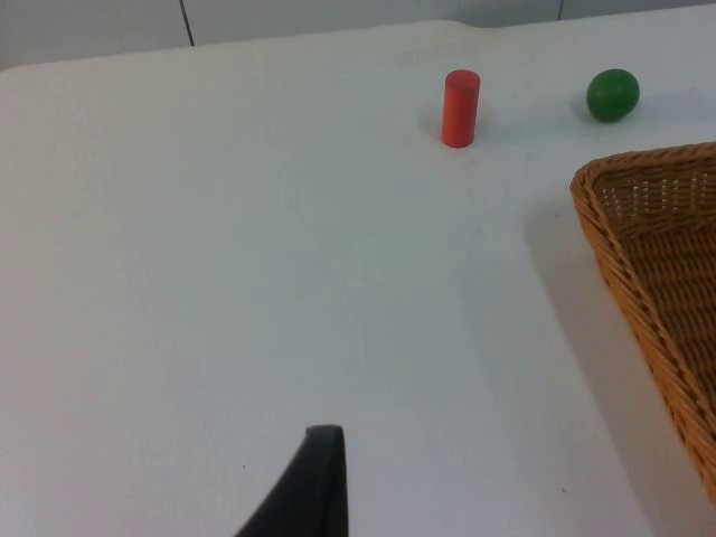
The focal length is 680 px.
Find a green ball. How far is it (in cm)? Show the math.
Pixel: (612, 92)
Edge pixels: (613, 69), (613, 121)
Apparent size = 121 - 69 = 52 px
True size ~ 4.4 cm
Depth = focal length * true size / apparent size = 680 * 4.4 / 52 = 57.5 cm
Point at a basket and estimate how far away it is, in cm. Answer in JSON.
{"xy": [644, 204], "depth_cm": 52.1}
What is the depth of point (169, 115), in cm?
68.0
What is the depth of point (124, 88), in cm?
71.5
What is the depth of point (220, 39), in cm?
76.4
